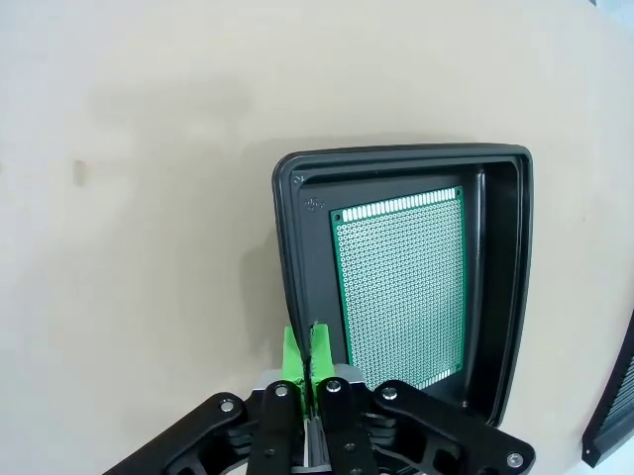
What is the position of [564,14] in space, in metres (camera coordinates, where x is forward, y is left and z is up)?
(0.198, -0.203, 0.186)

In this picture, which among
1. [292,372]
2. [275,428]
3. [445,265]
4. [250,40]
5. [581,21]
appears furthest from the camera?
[581,21]

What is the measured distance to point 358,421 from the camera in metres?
0.086

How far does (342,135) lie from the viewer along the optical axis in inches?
6.95

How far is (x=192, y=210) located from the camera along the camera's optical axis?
0.166 metres

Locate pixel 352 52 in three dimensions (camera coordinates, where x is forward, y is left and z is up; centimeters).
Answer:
(16.8, -1.9, 9.8)

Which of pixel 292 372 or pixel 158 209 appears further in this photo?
pixel 158 209

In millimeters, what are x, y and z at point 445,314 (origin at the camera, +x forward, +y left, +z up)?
(181, -69, -39)

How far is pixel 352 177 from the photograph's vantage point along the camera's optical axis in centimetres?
14.9

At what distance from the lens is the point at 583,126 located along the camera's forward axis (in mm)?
222

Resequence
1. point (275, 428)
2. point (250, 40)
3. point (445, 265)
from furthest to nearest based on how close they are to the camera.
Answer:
point (445, 265)
point (250, 40)
point (275, 428)

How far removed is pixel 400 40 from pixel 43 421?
0.321 meters

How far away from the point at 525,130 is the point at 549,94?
0.042 metres

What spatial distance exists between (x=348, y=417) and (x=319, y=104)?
142mm

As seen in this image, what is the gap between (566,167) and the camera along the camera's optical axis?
224mm

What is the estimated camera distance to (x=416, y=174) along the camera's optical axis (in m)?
0.161

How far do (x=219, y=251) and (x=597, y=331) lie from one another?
37.3cm

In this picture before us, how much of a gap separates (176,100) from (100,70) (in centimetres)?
4.4

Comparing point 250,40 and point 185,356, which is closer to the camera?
point 250,40

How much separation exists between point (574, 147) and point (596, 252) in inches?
4.14

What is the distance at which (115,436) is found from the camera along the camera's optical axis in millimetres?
179

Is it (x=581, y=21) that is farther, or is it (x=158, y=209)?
(x=581, y=21)

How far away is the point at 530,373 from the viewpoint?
26.3 centimetres
